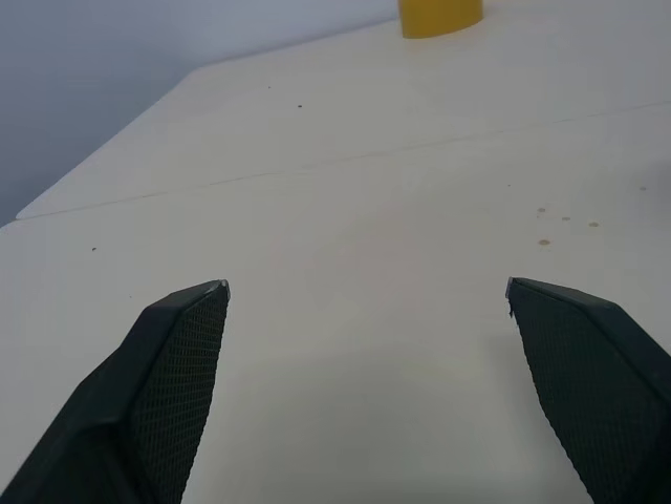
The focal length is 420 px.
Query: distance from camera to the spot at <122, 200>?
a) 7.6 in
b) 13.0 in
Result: b) 13.0 in
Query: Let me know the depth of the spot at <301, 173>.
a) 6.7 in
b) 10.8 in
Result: b) 10.8 in
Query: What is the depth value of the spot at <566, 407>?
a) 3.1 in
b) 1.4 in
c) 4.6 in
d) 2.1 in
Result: a) 3.1 in
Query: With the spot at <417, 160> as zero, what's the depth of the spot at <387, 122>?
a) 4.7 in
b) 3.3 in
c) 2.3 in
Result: c) 2.3 in
